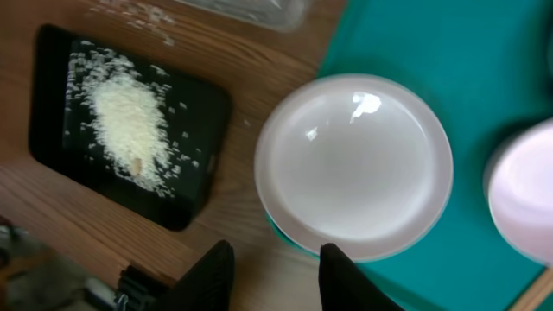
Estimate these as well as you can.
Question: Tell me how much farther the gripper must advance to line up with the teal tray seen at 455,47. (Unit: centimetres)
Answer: 20.0 centimetres

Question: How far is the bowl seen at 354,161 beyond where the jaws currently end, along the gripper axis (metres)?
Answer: 0.188 metres

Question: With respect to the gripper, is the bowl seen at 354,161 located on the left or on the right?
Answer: right

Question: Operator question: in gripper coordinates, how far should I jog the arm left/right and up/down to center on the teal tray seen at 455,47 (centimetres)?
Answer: right 16.2 centimetres and up 5.0 centimetres

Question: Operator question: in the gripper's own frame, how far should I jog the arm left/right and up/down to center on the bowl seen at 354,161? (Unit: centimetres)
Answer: right 8.0 centimetres and down 6.0 centimetres

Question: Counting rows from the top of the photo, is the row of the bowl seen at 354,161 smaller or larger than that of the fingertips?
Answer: smaller

